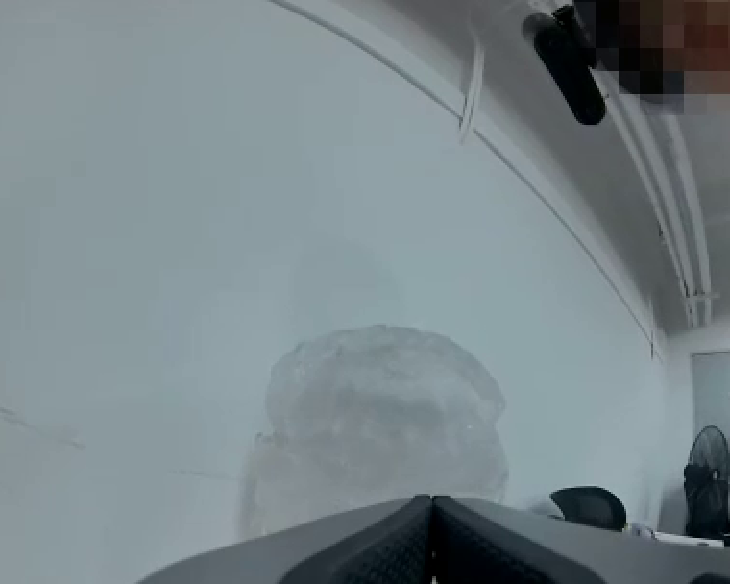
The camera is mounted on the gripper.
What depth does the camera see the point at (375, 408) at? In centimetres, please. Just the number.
20.8

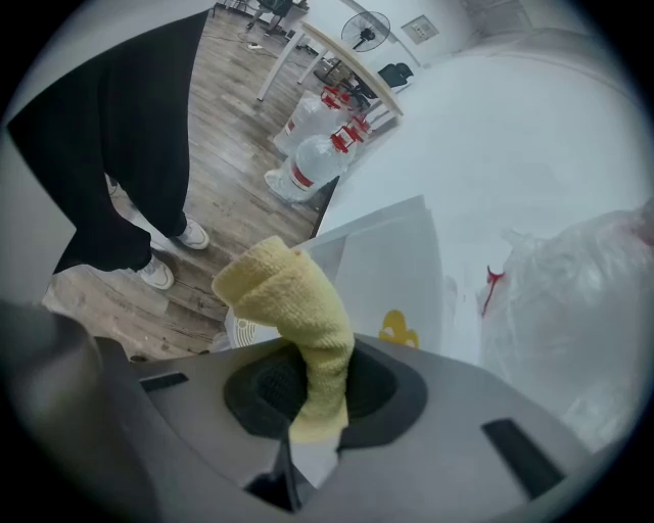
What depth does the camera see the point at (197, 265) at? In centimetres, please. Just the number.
59.2

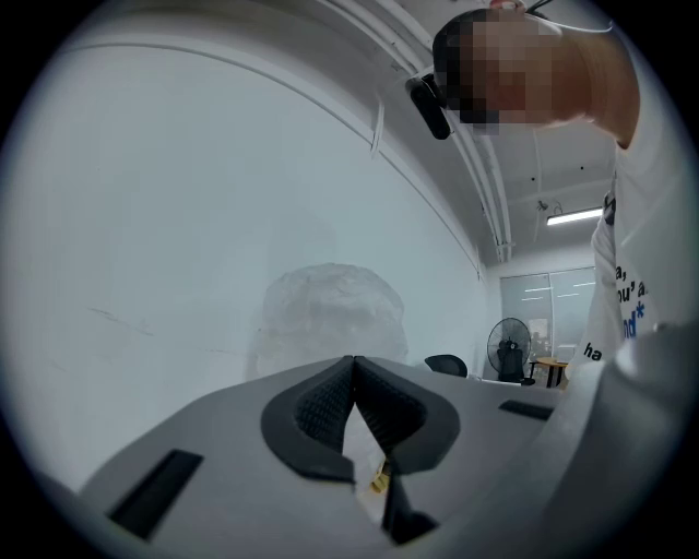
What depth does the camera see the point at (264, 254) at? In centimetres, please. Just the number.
37.4

